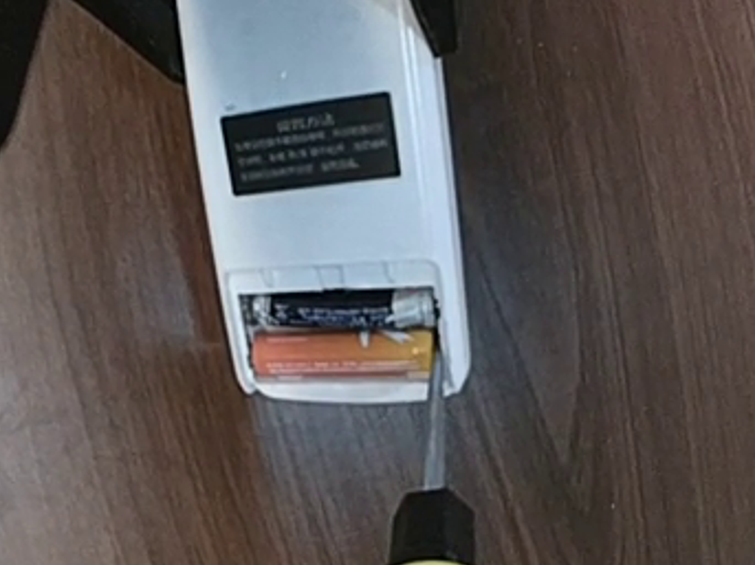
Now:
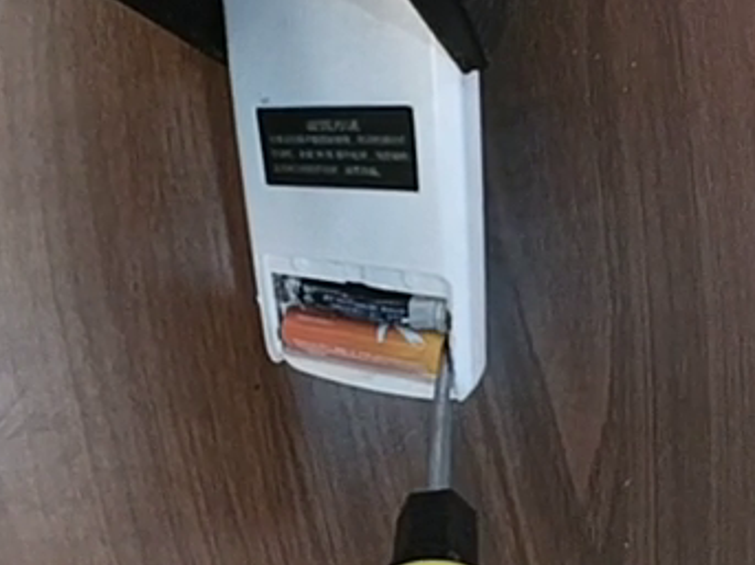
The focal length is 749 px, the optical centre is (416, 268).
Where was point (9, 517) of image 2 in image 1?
[15, 511]
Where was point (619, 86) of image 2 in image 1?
[563, 70]
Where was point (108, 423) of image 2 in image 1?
[107, 411]
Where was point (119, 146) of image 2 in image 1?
[106, 149]
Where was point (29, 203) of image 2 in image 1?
[24, 207]
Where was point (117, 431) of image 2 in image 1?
[116, 419]
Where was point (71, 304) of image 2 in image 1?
[67, 299]
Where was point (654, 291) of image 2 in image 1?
[614, 258]
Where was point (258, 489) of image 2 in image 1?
[253, 467]
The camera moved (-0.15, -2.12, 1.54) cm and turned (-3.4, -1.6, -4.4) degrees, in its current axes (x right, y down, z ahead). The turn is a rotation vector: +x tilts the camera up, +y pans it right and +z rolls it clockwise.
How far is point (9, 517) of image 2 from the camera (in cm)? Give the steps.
Same point in image 1: (15, 511)
Lens distortion: too large to triangulate
Depth by eye: about 19.6 cm
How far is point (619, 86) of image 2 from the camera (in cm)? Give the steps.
Same point in image 1: (563, 70)
Lens distortion: too large to triangulate
Depth by eye: about 23.6 cm
